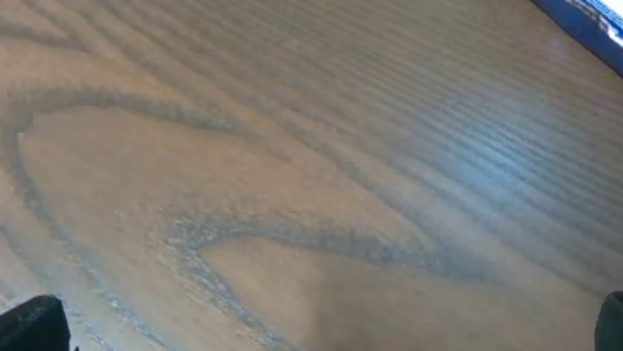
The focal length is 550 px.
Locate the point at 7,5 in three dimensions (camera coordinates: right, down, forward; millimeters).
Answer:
(-145, -81, 257)

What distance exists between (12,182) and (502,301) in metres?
0.188

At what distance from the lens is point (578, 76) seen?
0.755 feet

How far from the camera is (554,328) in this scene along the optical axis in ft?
0.603

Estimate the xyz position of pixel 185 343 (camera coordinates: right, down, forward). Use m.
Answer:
(-0.041, 0.055, 0.185)

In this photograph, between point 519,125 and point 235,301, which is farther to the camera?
point 519,125

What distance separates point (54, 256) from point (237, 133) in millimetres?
81

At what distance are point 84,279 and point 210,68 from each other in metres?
0.100

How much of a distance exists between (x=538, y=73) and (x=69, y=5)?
218mm

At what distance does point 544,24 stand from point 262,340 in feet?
0.605

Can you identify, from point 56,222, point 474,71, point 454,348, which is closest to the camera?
point 454,348

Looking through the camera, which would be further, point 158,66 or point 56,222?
point 158,66

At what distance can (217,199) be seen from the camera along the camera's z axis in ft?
0.686

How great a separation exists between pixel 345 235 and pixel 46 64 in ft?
0.503

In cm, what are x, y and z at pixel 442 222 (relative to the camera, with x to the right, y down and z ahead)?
(4.9, 1.7, 20.2)

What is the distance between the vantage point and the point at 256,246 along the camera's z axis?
0.200 metres

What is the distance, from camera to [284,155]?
0.710ft

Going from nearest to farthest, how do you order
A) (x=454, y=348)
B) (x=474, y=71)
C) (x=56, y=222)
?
1. (x=454, y=348)
2. (x=56, y=222)
3. (x=474, y=71)

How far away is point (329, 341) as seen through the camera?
0.184 m

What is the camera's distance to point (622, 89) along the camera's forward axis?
22.6cm

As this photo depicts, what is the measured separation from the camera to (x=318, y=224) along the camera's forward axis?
0.666ft

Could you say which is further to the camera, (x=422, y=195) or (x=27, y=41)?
(x=27, y=41)

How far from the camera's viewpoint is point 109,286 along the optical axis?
0.640 feet
